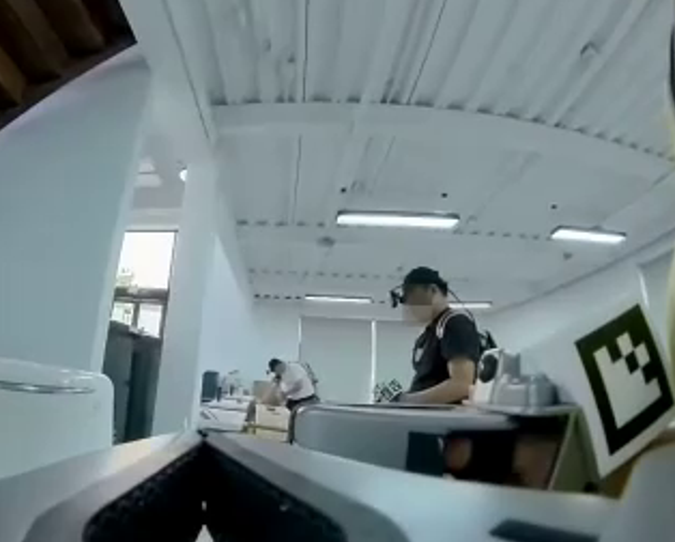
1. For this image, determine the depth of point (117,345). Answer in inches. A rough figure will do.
roughly 55 inches
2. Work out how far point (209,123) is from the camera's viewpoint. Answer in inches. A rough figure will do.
roughly 76 inches
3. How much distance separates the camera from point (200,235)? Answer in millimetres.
roughly 2077 millimetres
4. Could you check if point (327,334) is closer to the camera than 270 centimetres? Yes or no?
no
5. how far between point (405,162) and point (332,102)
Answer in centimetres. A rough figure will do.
roughly 98 centimetres
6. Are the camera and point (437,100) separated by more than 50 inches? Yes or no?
yes
